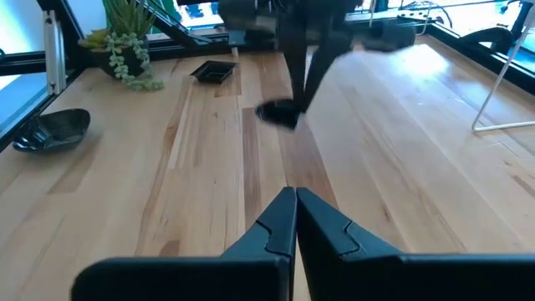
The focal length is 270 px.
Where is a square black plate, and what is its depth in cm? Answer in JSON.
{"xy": [214, 71], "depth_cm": 47.8}
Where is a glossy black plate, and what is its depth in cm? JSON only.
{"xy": [53, 133], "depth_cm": 35.4}
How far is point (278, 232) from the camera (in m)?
0.067
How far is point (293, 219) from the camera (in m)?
0.076
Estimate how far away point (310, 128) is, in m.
0.349
